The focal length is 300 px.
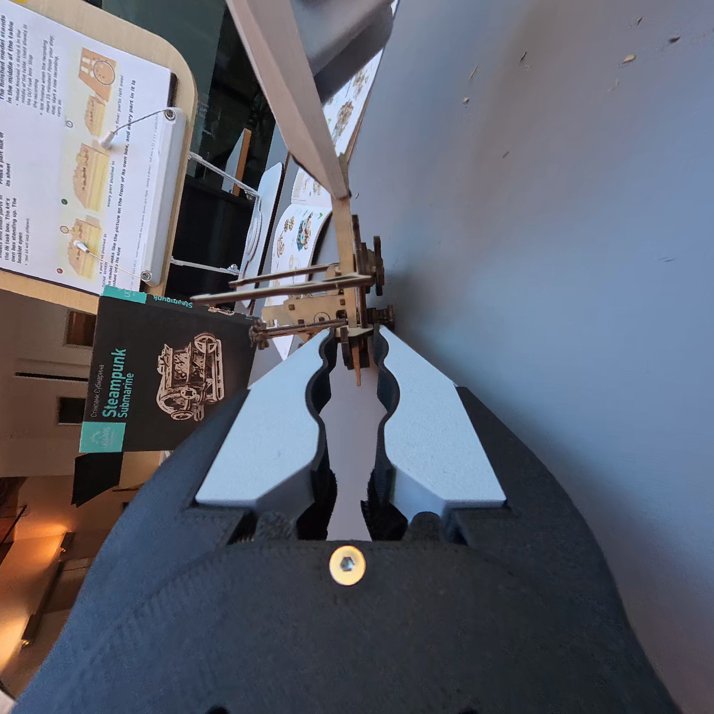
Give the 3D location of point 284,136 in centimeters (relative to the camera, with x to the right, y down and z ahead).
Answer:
(-2.7, -8.4, 11.3)

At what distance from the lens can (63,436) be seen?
4080mm

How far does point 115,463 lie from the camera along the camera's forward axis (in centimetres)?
178.8

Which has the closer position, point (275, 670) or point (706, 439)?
point (275, 670)

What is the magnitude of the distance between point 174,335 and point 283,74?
33.6cm

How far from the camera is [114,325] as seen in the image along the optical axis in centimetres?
33.1

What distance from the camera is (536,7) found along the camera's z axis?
119 mm

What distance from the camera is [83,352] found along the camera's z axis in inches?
153.06

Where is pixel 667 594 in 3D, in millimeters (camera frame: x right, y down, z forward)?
(70, 53, 67)

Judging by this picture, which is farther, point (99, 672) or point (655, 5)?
point (655, 5)

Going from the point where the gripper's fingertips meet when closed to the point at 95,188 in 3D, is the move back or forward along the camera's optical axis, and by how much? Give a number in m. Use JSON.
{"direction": "forward", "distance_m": 0.220}

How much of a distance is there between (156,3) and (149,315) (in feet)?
15.331

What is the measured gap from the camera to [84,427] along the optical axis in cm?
34.5

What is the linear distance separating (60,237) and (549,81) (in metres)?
0.529

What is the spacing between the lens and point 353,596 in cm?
4.7

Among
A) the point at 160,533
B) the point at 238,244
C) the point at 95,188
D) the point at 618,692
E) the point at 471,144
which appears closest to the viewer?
the point at 618,692

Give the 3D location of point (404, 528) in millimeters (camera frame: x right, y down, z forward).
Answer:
(22, 78, 136)

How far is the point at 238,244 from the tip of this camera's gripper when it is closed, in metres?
1.346

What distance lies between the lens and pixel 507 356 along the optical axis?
0.108 m

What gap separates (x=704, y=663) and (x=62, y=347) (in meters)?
5.294

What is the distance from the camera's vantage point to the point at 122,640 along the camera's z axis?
43mm

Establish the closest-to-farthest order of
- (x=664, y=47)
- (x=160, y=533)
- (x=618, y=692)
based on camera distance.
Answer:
1. (x=618, y=692)
2. (x=160, y=533)
3. (x=664, y=47)

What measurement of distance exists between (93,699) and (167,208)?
1.534 feet

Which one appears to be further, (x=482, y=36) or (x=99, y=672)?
(x=482, y=36)

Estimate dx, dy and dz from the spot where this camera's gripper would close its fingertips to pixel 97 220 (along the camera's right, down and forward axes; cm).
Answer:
(-33.0, -16.0, 22.9)

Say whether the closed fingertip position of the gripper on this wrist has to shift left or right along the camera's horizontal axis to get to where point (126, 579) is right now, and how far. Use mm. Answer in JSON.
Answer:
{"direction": "left", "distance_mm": 39}

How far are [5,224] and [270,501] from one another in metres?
0.552
